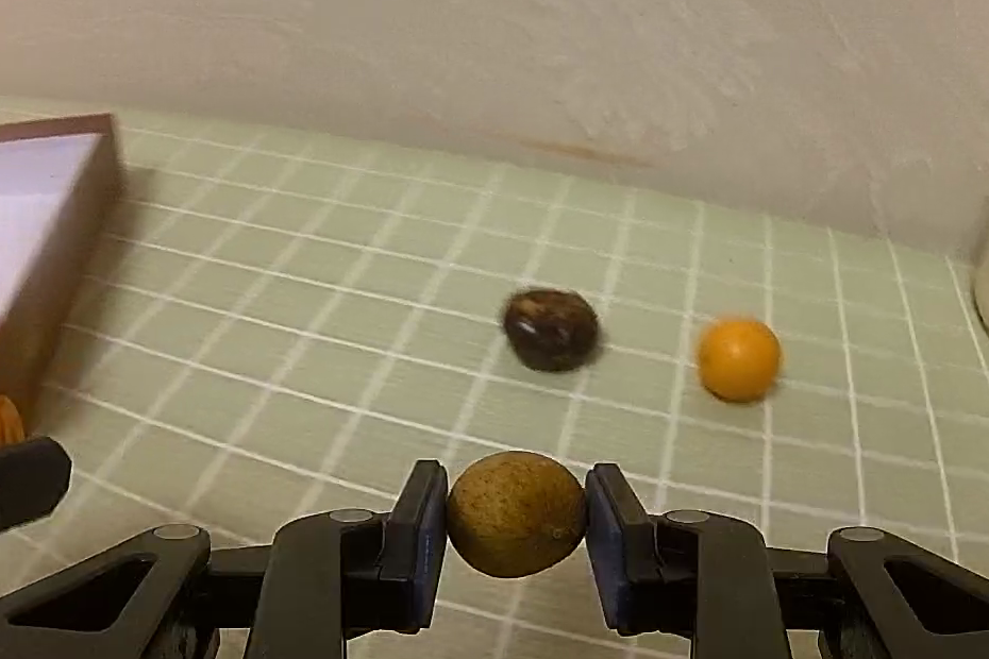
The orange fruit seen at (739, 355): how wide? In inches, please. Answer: approximately 1.3 in
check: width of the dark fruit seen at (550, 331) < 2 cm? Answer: nope
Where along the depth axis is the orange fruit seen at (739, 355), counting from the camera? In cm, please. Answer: approximately 29.9 cm
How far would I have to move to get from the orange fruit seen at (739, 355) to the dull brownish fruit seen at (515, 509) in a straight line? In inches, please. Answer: approximately 7.5 in
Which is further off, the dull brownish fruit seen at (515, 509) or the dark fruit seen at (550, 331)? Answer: the dark fruit
